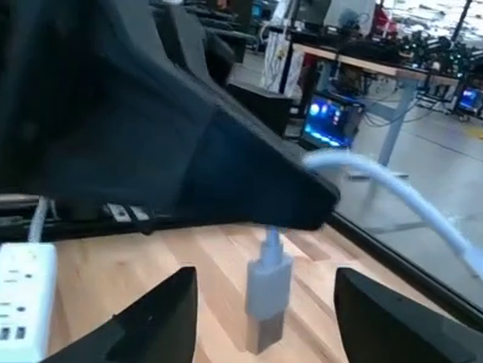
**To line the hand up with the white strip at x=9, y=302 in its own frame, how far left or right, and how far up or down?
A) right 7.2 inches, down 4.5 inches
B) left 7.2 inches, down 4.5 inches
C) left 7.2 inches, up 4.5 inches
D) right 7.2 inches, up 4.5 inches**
B

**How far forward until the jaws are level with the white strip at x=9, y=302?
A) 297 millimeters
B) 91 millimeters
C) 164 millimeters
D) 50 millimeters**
C

